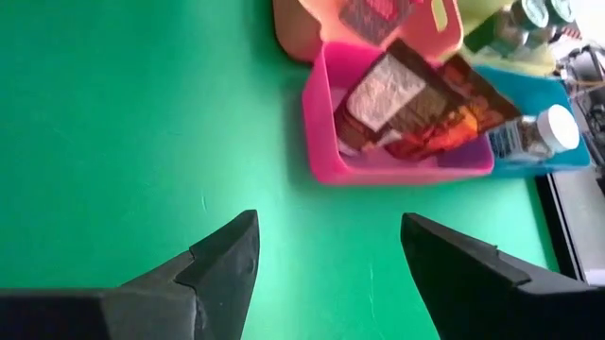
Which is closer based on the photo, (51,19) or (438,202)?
(51,19)

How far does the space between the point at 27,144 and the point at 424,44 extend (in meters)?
0.406

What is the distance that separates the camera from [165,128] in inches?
10.28

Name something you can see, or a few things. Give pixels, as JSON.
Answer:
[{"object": "magenta tray", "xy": [396, 164]}]

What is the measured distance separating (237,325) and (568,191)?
253.9cm

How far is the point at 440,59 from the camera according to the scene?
1.118ft

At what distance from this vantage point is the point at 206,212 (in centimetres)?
25.4

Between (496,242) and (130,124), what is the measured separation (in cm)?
41.7

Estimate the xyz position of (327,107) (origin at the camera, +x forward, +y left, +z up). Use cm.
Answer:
(25.5, -1.7, 5.4)

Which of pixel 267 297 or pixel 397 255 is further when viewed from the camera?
pixel 397 255

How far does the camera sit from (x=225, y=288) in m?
0.073

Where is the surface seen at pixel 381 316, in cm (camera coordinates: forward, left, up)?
(28.6, -6.9, -13.6)

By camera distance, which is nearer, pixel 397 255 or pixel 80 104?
pixel 80 104

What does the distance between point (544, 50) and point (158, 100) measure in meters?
0.499

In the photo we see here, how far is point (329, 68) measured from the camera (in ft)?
0.994

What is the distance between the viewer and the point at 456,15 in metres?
0.345

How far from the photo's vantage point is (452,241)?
80 mm

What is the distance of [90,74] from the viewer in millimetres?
250
